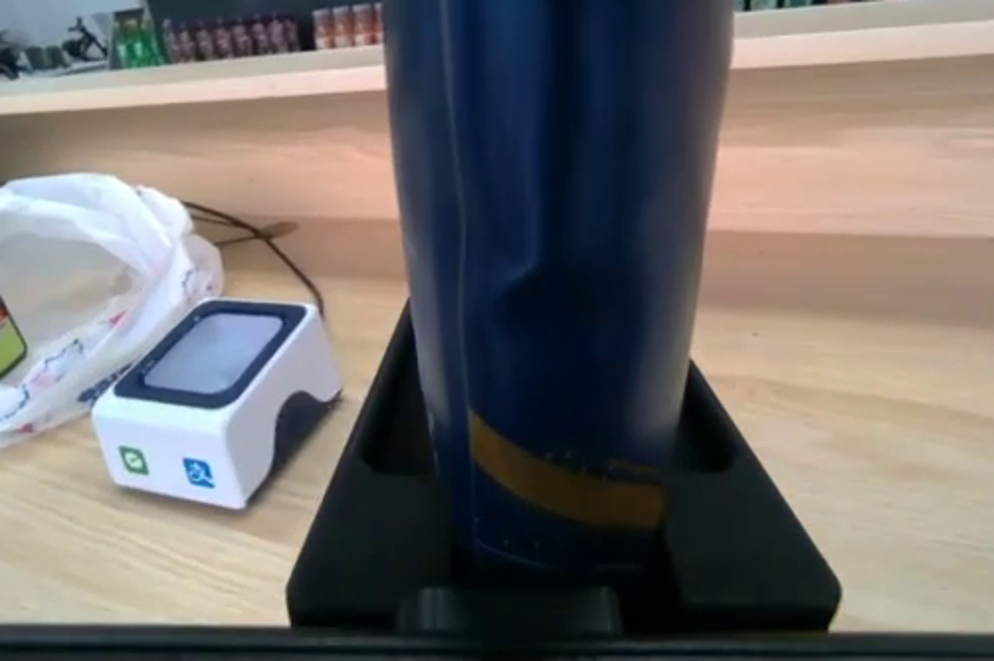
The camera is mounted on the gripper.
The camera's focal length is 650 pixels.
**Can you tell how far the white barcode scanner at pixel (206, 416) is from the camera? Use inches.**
around 12.8 in

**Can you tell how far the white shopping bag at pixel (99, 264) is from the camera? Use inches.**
around 24.2 in

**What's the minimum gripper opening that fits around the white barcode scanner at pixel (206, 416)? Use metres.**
around 0.139 m

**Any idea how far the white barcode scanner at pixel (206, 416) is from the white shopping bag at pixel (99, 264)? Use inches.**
around 14.9 in

